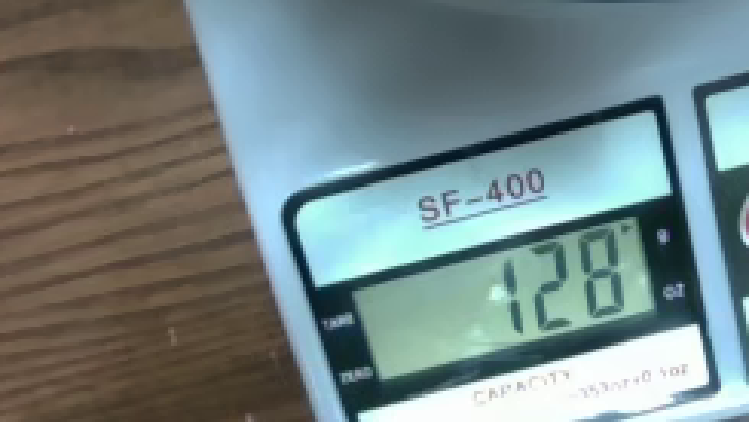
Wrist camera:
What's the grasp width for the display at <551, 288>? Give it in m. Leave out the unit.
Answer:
0.018
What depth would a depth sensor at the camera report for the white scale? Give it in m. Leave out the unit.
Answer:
0.176
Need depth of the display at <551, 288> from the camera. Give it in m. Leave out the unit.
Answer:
0.180
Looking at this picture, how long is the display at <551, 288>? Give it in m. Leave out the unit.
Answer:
0.052
